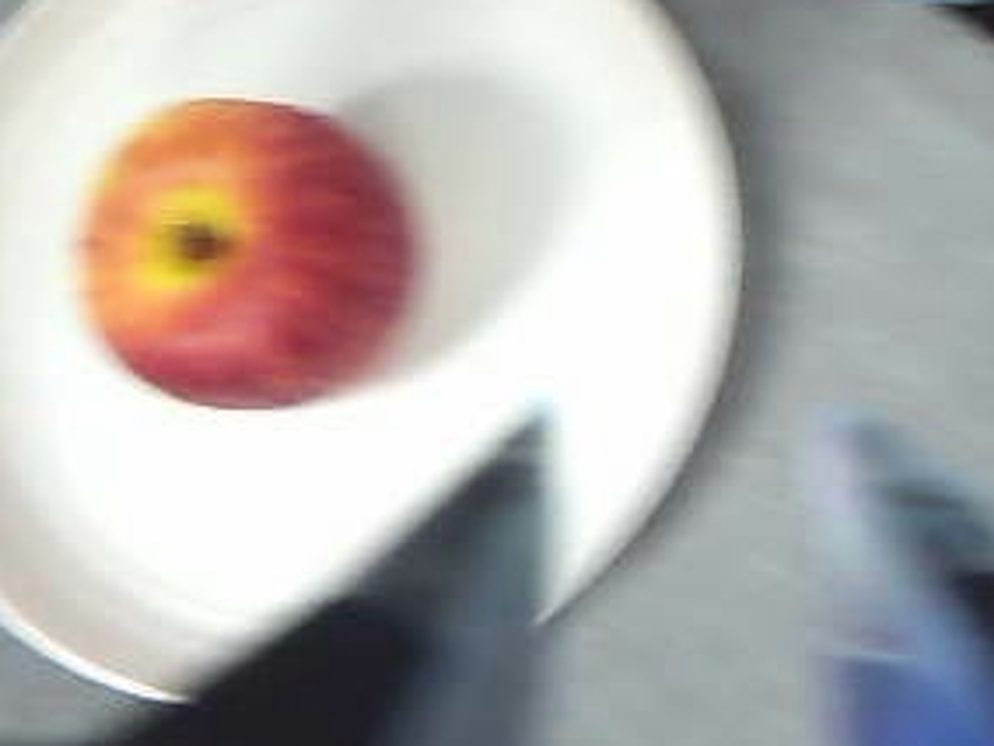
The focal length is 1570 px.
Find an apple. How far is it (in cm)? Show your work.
Position in the image: (250, 239)
Edge pixels: (82, 241), (410, 266)
Size in the image = sqrt((410 - 82)^2 + (266 - 241)^2) = 329 px
Physical size: about 7.0 cm
Depth = focal length * physical size / size in the image = 1570 * 7.0 / 329 = 33.4 cm
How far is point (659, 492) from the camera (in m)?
0.37
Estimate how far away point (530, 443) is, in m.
0.13
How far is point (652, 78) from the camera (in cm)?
37.8
